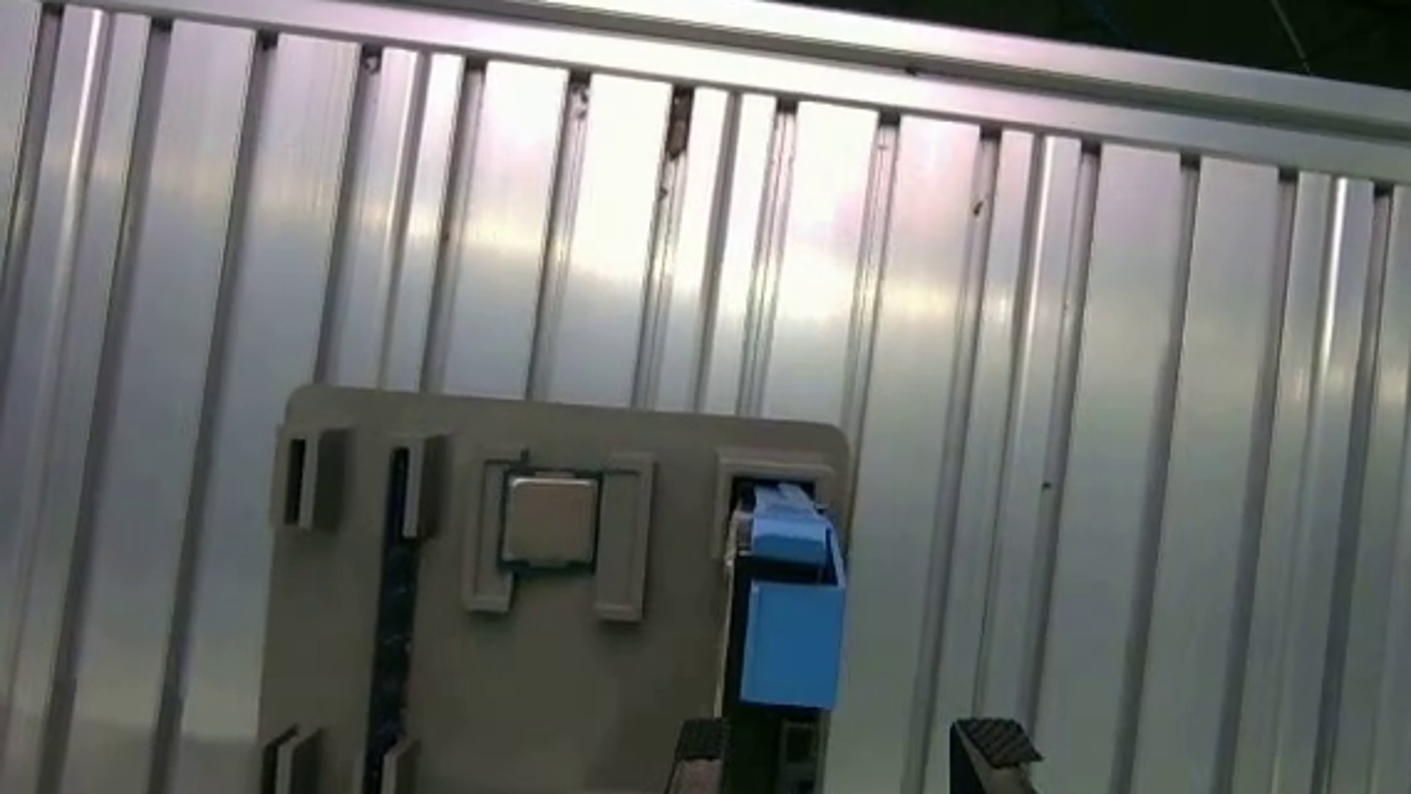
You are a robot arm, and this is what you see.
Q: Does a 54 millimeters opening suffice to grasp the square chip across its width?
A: yes
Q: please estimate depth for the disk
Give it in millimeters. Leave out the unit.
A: 213
